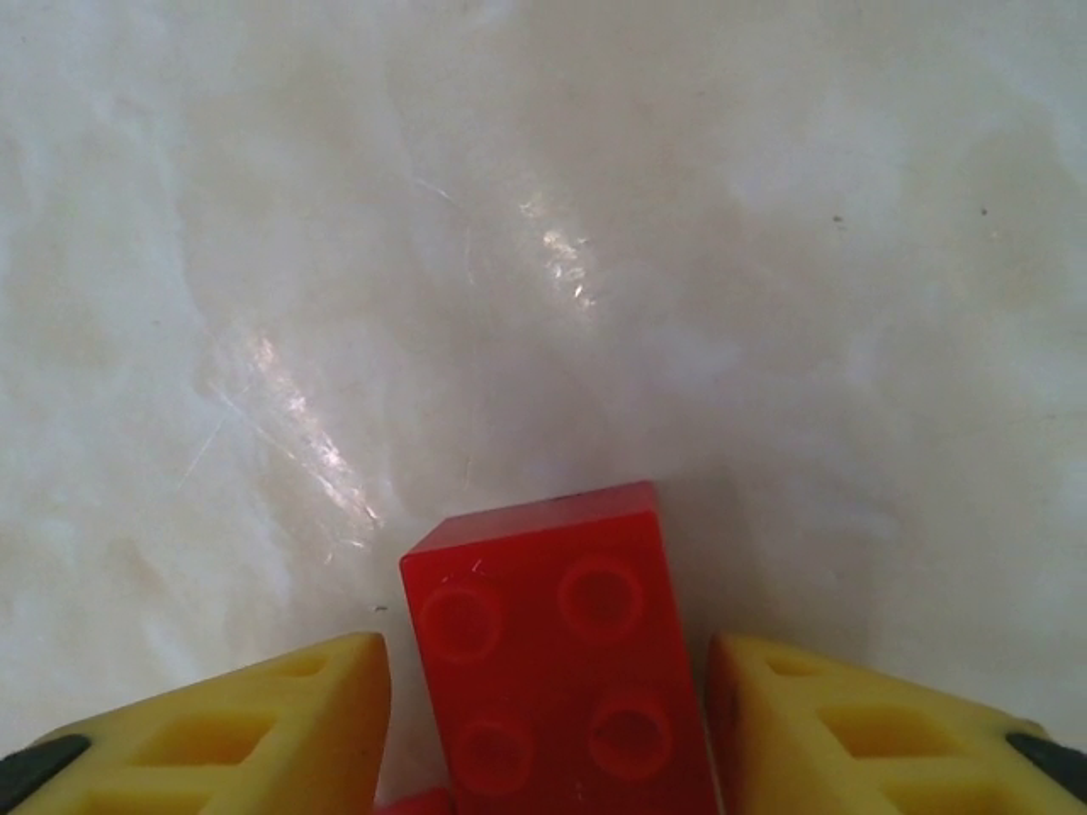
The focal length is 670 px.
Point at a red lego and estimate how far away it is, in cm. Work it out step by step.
Pixel: (540, 601)
Opposite edges: (432, 697), (683, 645)
Size in the image = sqrt((683 - 432)^2 + (697 - 645)^2) = 256 px
Physical size ≈ 3.1 cm
Depth = focal length * physical size / size in the image = 670 * 3.1 / 256 = 8.1 cm
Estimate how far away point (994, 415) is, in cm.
8.7
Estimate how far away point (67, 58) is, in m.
0.101
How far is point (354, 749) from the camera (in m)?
0.079
